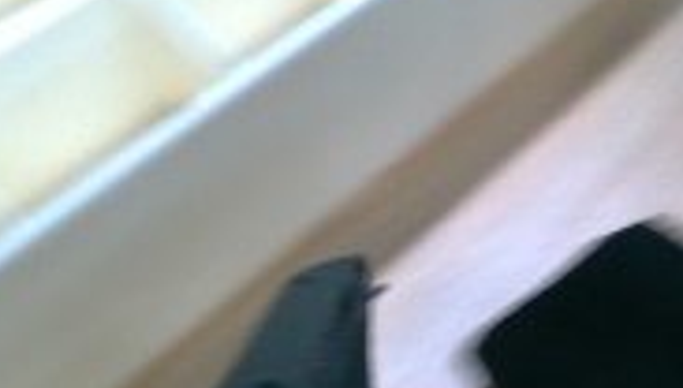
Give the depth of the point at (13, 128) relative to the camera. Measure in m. 0.213 m.
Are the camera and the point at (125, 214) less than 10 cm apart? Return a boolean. False
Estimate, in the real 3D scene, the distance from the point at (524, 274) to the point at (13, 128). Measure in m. 0.133 m.
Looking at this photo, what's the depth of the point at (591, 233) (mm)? 218 mm.
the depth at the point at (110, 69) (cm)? 22.2 cm.
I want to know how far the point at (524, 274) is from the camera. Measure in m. 0.213 m.
